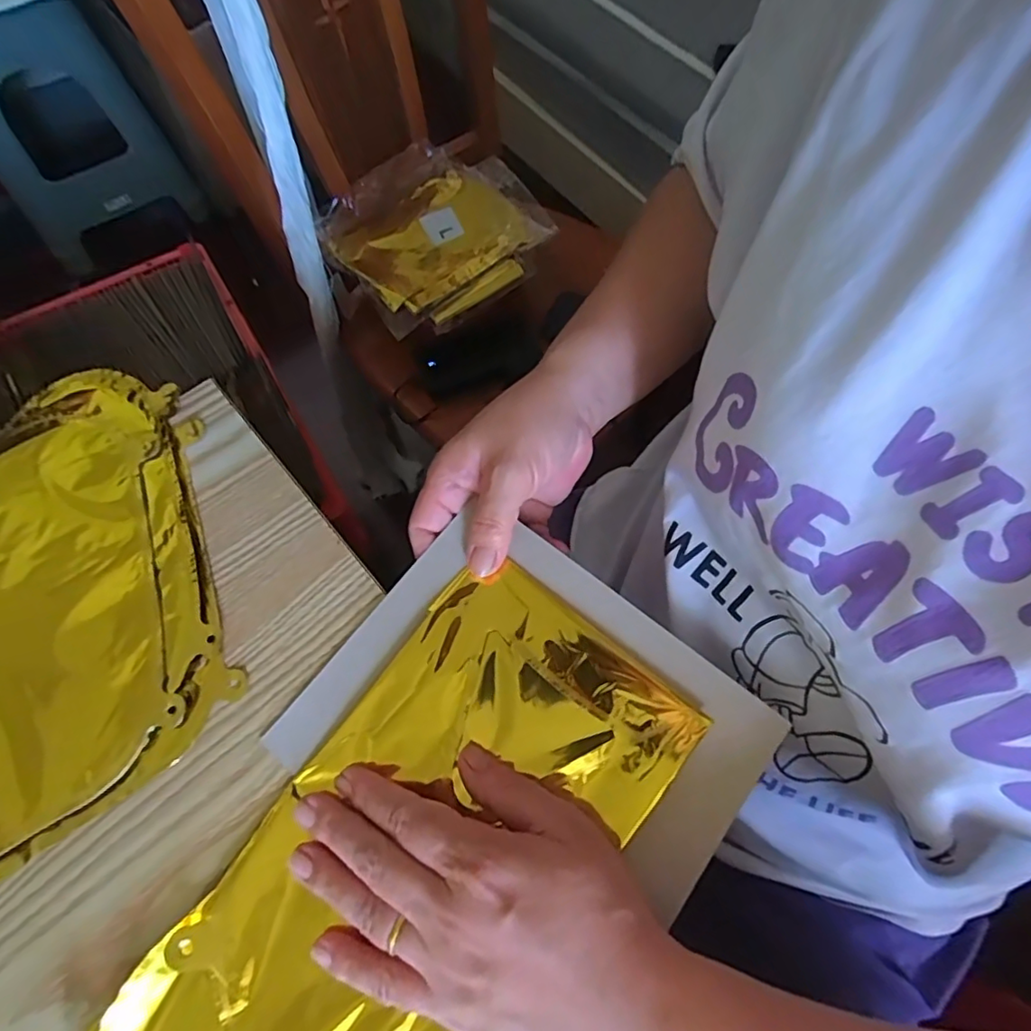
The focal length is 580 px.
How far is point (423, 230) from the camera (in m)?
0.72
